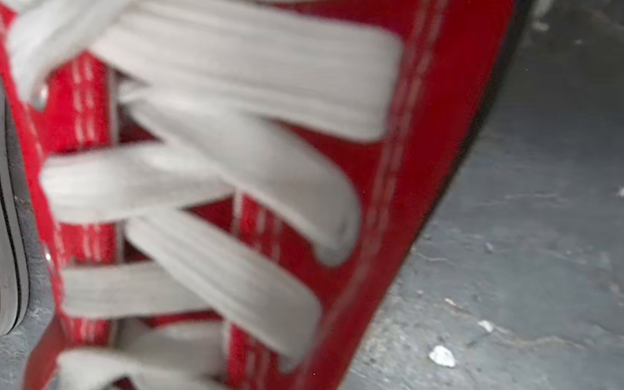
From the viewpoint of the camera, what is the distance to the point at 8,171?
24.3cm

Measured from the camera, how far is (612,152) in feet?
0.586

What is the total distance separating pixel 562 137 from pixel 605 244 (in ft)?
0.103

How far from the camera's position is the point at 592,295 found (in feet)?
0.610

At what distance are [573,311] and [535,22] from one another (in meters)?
0.080

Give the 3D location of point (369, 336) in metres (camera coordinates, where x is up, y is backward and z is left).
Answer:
(-0.049, -0.207, -0.019)

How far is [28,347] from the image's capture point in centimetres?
26.5

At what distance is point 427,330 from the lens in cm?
20.1

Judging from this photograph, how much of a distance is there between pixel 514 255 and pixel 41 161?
160 millimetres

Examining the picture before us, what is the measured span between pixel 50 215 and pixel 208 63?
0.094ft

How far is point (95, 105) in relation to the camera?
0.059 meters

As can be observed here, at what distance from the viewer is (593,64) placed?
176 mm

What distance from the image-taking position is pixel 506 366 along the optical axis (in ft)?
0.643

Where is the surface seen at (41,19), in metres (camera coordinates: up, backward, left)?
(0.019, -0.055, 0.031)

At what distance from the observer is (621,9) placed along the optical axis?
173mm

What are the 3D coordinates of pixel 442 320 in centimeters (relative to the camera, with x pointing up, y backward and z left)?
(-4.1, -19.9, -4.1)

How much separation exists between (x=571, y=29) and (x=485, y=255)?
0.210 feet
